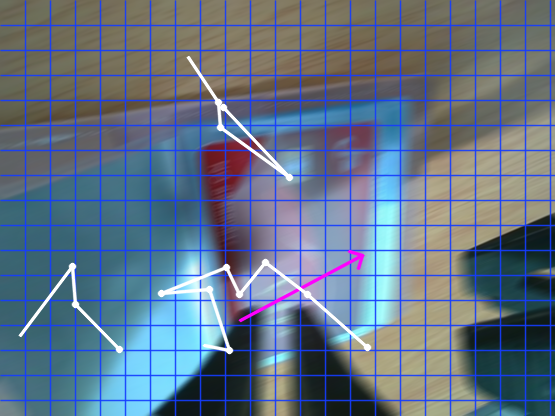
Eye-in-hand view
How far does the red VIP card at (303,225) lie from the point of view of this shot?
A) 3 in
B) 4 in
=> B
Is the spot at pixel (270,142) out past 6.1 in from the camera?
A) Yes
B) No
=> B
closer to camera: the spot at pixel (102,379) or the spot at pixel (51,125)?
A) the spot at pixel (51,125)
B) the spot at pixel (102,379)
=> A
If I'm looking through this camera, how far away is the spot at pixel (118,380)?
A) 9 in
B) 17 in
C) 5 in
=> C
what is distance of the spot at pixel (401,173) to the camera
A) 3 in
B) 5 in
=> B
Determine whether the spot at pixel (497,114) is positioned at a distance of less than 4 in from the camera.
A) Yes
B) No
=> B
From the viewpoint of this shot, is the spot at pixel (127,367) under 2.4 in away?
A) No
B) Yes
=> A
